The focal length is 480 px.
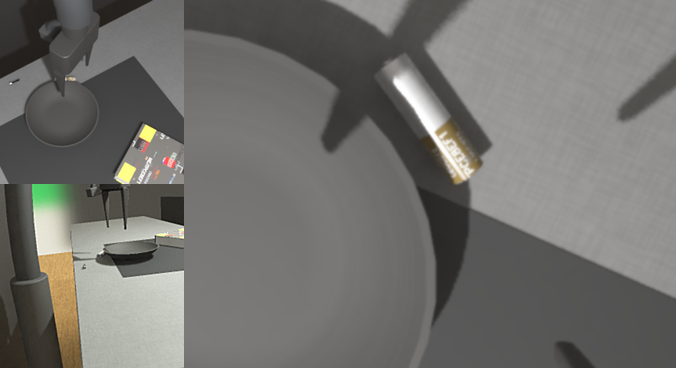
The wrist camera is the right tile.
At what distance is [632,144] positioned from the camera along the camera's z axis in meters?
0.192

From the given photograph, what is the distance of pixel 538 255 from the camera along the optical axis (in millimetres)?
198

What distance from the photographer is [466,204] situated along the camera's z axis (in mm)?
192

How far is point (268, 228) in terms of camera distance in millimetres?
183

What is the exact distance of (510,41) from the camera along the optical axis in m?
0.180

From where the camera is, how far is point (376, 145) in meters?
0.155

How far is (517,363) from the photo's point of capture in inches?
8.16

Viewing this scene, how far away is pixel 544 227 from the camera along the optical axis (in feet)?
0.645
